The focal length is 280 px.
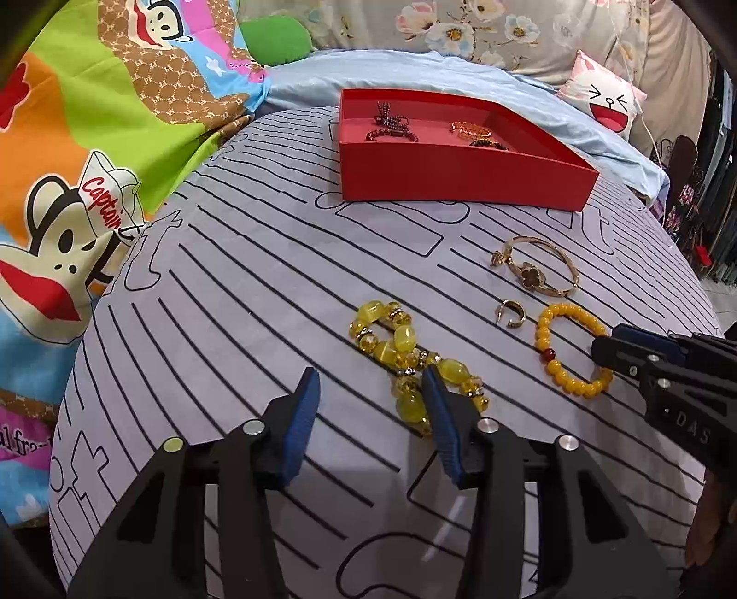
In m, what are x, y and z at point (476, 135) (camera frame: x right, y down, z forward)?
(0.142, -0.214, 0.307)

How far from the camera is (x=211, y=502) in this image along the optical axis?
0.087 metres

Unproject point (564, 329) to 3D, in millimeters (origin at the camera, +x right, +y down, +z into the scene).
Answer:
(121, 19, 144)

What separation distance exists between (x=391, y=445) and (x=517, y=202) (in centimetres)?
21.6

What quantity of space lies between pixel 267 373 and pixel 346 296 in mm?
60

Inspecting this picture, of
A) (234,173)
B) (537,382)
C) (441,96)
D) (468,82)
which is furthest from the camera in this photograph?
(468,82)

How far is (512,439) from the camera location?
66 millimetres

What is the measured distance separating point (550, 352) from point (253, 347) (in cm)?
15.8

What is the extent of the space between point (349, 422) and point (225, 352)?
0.073 m

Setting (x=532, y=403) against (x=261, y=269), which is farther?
(x=261, y=269)

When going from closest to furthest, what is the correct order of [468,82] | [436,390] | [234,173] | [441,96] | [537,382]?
[436,390]
[537,382]
[234,173]
[441,96]
[468,82]

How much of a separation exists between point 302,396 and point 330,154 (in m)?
0.255

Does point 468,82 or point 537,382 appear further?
point 468,82

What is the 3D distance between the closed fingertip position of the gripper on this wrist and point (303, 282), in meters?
0.066

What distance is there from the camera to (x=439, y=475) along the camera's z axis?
0.325 ft

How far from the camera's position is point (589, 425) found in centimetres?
10.5

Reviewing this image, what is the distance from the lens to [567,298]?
15.9 centimetres

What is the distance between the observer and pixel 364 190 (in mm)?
200

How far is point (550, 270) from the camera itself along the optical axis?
0.174 m

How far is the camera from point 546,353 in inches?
5.16

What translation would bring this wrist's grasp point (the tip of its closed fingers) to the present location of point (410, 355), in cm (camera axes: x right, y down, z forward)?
(2.0, -0.8, -0.1)

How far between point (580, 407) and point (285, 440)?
0.145m

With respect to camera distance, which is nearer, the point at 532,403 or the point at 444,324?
the point at 532,403

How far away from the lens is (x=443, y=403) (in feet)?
0.296

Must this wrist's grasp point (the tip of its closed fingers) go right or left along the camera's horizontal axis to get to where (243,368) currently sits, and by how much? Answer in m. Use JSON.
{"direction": "left", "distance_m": 0.061}

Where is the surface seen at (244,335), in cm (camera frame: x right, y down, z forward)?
(-6.5, 1.9, 13.9)

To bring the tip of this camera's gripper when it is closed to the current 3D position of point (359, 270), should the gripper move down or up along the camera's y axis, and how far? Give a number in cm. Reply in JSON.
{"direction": "up", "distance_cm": 5.2}
